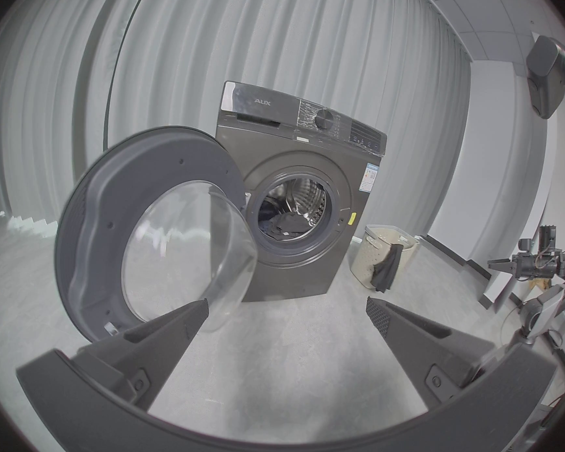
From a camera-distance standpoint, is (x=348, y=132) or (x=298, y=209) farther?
(x=298, y=209)

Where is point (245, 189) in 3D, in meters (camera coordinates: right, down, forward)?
(-0.114, -0.111, 0.505)

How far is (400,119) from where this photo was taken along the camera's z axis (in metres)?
1.063

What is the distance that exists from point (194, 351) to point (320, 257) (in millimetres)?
627

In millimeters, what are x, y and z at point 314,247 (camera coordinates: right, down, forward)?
(132, 91, 685)

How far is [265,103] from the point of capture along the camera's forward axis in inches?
14.96

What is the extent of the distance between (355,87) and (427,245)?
2209mm

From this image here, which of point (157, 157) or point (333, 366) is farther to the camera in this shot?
point (333, 366)

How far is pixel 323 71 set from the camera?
77.4 cm

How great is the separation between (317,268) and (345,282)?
39.8 cm

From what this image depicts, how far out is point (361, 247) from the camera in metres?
1.028

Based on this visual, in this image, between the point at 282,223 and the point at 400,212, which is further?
the point at 400,212

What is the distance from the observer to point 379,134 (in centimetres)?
51.3

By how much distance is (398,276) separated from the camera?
1.157 m

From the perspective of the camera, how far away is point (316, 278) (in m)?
0.779

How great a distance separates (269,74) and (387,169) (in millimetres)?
1199

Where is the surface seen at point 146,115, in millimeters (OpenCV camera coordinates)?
(-731, -580, 637)

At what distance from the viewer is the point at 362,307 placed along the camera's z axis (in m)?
0.846

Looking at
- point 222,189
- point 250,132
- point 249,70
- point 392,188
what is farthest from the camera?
point 392,188

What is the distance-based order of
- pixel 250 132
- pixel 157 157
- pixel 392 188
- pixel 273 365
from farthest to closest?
pixel 392 188 → pixel 273 365 → pixel 250 132 → pixel 157 157

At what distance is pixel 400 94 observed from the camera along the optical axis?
0.947 meters

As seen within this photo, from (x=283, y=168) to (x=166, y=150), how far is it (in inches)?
14.32

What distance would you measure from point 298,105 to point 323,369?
0.910 meters
